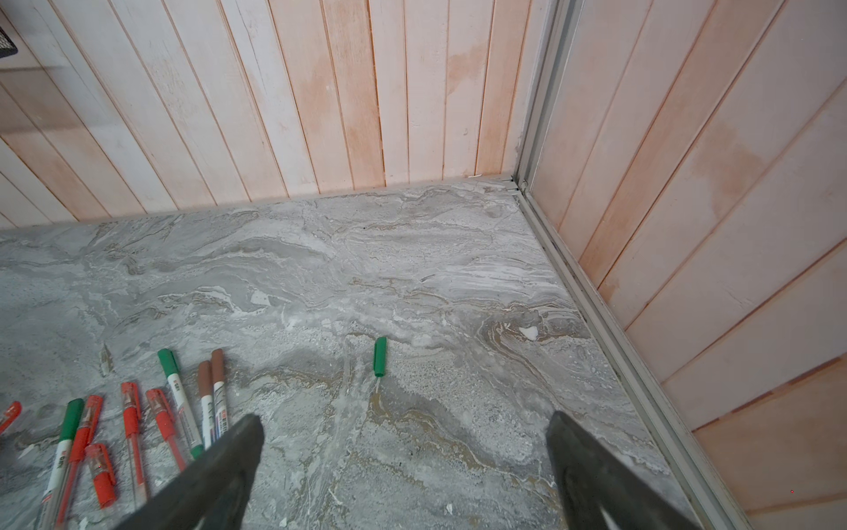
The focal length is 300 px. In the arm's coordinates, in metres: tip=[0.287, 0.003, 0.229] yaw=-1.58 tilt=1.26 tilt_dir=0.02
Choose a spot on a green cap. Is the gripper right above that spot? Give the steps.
Green cap: pixel (75, 405)
Spot straight below the gripper: (421, 522)
Error right in the picture ≈ -0.371 m
Error up in the picture ≈ 0.095 m
Picture right, in the arm's axes = (cos(yaw), sin(yaw)) = (cos(-1.58), sin(-1.58)) = (-0.009, -1.000)
Picture up, in the arm's axes = (-sin(yaw), cos(yaw)) = (1.000, -0.009)
Move = error right × picture right + error up × picture up = -0.371 × (-0.009, -1.000) + 0.095 × (1.000, -0.009) = (0.098, 0.370) m
Goal = tip + move = (0.287, 0.003) + (0.098, 0.370) = (0.385, 0.373) m
Length of the move = √(0.098² + 0.370²) = 0.383 m
Lined up (within 0.02 m)? 0.383 ≥ 0.02, so no
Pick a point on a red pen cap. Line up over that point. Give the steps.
Red pen cap: pixel (95, 451)
Spot straight below the gripper: (421, 522)
Error right in the picture ≈ -0.321 m
Error up in the picture ≈ 0.053 m
Picture right, in the arm's axes = (cos(yaw), sin(yaw)) = (cos(-1.58), sin(-1.58)) = (-0.009, -1.000)
Picture up, in the arm's axes = (-sin(yaw), cos(yaw)) = (1.000, -0.009)
Move = error right × picture right + error up × picture up = -0.321 × (-0.009, -1.000) + 0.053 × (1.000, -0.009) = (0.056, 0.321) m
Goal = tip + move = (0.287, 0.003) + (0.056, 0.321) = (0.343, 0.324) m
Length of the move = √(0.056² + 0.321²) = 0.326 m
Lined up before the move (within 0.02 m)? 0.326 ≥ 0.02, so no
